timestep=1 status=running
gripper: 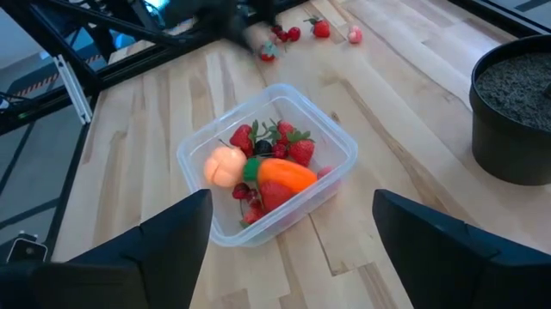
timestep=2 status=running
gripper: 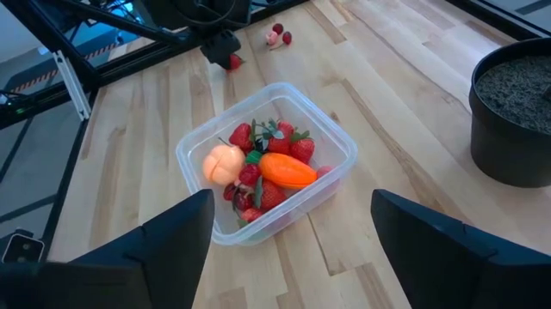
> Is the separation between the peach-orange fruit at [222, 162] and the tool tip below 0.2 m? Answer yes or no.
No.
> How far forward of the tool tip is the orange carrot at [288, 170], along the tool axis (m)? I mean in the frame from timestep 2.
0.196
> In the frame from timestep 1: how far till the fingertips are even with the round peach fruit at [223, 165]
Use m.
0.220
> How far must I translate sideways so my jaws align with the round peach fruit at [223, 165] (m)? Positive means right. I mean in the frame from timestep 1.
-0.074
